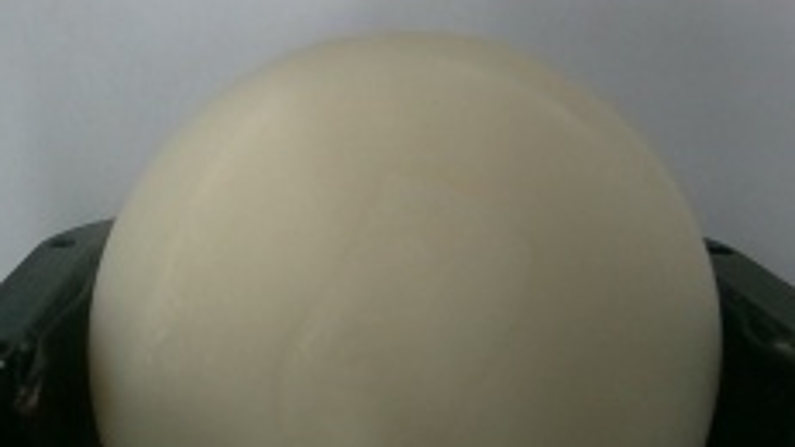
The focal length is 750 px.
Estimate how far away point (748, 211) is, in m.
0.11
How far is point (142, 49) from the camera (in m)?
0.11
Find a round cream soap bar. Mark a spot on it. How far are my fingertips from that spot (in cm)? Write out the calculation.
Where the fingertips would meet: at (360, 280), depth ≈ 11.2 cm
Round cream soap bar: at (407, 314), depth ≈ 6.1 cm
Forward = object depth - fingertip depth = 6.1 - 11.2 = -5.1 cm
Right of the fingertips ≈ 0.0 cm
Down from the fingertips ≈ 0.0 cm
Distance = √(forward² + right² + down²) = √((-5.1)² + 0.0² + 0.0²) = 5.1 cm
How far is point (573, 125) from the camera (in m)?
0.06
